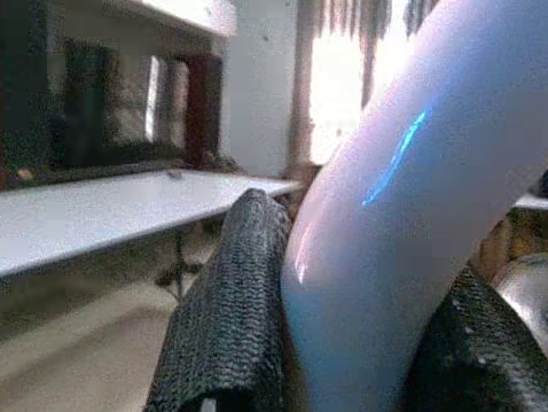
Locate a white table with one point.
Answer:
(56, 219)

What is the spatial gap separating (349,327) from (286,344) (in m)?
0.01

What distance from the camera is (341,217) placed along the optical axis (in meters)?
0.06

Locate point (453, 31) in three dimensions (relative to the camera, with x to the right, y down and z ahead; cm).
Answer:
(2.5, -2.4, 6.3)

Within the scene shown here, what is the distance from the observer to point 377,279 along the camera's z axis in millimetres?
62

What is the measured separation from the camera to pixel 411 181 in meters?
0.06

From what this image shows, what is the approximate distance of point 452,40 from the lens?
0.204 ft

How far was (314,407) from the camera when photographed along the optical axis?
6.8 centimetres

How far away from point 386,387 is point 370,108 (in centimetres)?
4.2

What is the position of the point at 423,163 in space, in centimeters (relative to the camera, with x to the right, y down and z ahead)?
(2.0, -0.6, 6.0)

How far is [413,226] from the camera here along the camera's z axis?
60 millimetres

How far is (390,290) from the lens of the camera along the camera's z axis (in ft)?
0.20

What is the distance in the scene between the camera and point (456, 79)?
2.35 inches
